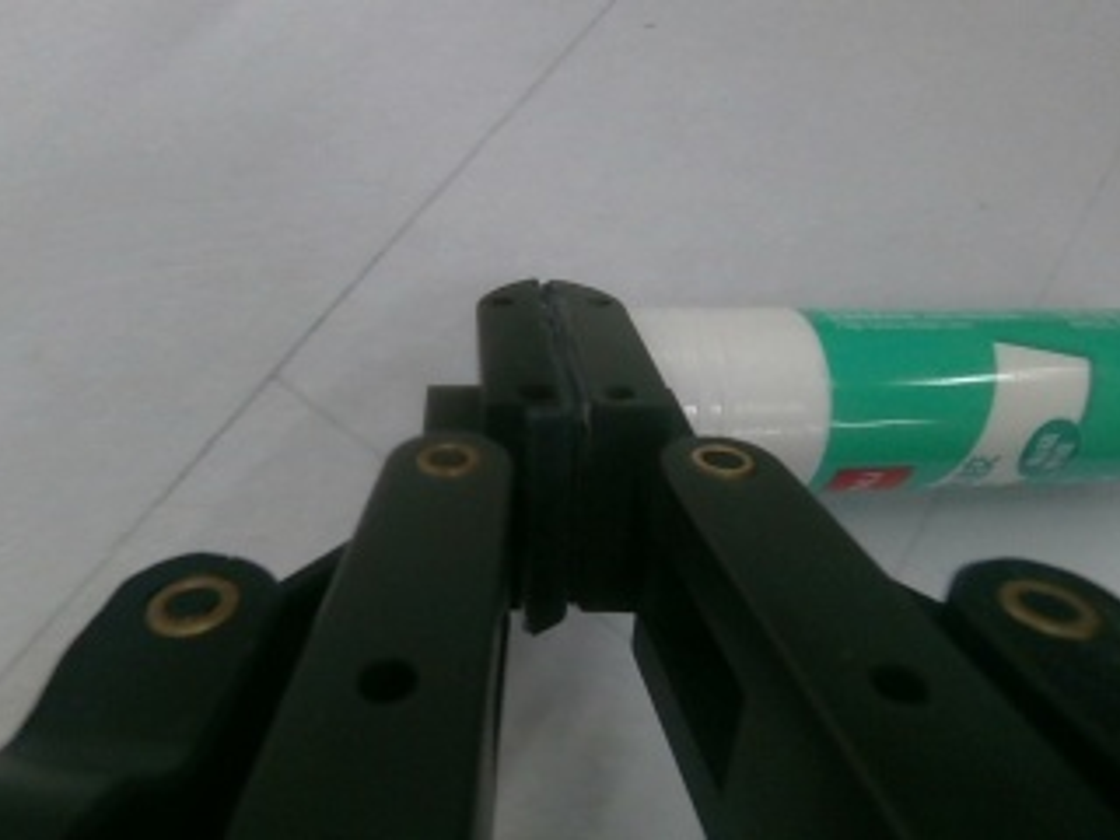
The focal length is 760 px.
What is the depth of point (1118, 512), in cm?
11.7
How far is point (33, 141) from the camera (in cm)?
12.3
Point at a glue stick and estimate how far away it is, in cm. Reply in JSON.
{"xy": [894, 400], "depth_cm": 9.6}
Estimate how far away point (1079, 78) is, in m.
0.142
